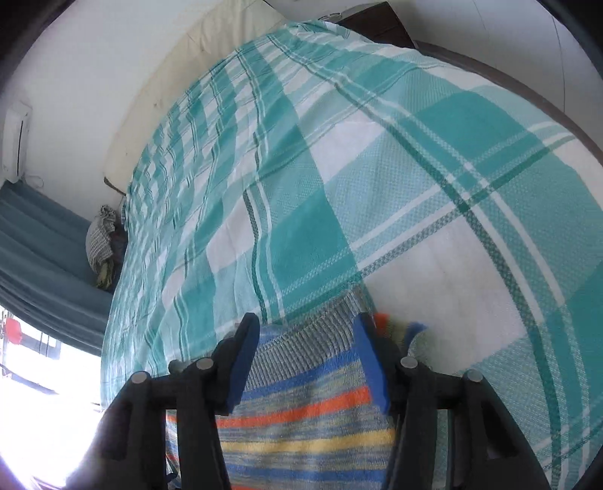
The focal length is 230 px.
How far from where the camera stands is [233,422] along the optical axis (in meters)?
0.170

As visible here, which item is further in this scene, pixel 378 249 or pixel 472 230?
pixel 378 249

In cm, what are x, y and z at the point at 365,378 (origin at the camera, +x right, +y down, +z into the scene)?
(3.4, 6.7, 11.4)

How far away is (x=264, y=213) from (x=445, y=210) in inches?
7.15

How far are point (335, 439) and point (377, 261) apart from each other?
117 millimetres

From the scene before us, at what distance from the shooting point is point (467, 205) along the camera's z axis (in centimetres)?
10.8

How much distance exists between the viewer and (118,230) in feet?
5.650

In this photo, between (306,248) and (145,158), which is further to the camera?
(145,158)

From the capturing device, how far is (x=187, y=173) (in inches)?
28.59

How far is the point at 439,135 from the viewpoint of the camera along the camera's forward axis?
13.2cm

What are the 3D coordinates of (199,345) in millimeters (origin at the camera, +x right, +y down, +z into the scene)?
(-125, 104, 242)

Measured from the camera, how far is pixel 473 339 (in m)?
0.087

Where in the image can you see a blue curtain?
(42, 245)

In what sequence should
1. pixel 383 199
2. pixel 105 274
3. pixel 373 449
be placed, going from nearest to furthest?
pixel 373 449
pixel 383 199
pixel 105 274

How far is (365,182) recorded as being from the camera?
0.163 m

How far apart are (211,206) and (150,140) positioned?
47.65 inches

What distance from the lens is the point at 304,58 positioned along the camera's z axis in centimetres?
46.9

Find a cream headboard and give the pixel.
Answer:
(196, 60)

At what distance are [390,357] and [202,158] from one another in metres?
0.762
